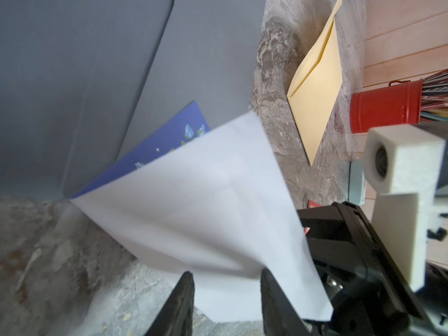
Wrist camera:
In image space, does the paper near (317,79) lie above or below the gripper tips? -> In the photo, the paper near (317,79) is above the gripper tips.
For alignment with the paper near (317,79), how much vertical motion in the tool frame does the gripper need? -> The paper near (317,79) is 7.6 cm up.
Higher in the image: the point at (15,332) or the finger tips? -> The finger tips are higher in the image.
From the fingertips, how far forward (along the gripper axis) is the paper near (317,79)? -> About 23.7 cm along the axis.
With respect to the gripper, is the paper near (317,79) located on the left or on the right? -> My answer: right.
